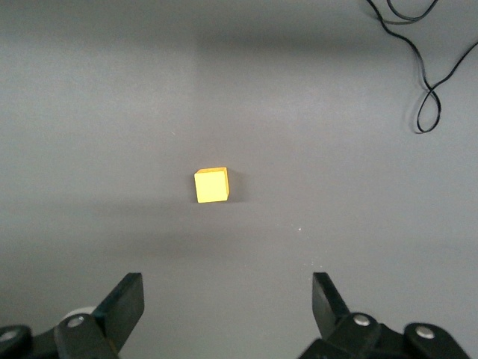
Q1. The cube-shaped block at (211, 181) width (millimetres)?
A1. 53 mm

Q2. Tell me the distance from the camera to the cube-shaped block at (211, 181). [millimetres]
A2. 479 mm

